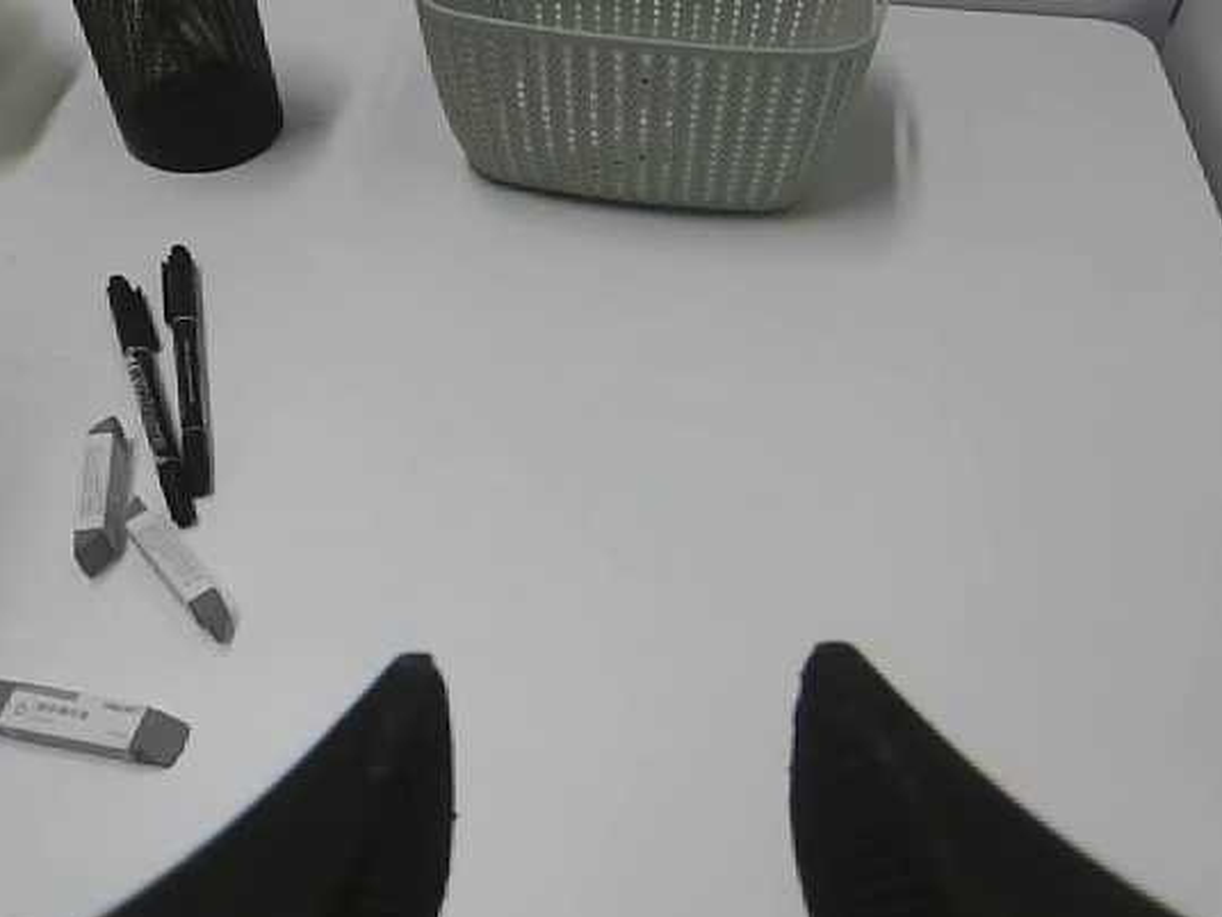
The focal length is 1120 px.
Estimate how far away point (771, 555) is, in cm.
40.5
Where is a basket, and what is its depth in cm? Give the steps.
Pixel: (648, 92)
Opposite edges: (441, 107), (860, 107)
Size in pixels = 860 - 441 = 419 px
True size ~ 18.4 cm
Distance from the camera = focal length * true size / size in pixels = 1120 * 18.4 / 419 = 49.2 cm
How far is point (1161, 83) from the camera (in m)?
0.594
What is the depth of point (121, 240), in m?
0.495
